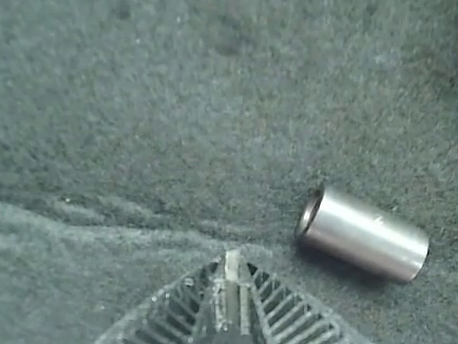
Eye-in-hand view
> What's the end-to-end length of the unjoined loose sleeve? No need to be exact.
approximately 4 centimetres
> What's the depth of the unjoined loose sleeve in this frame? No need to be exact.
approximately 13 centimetres
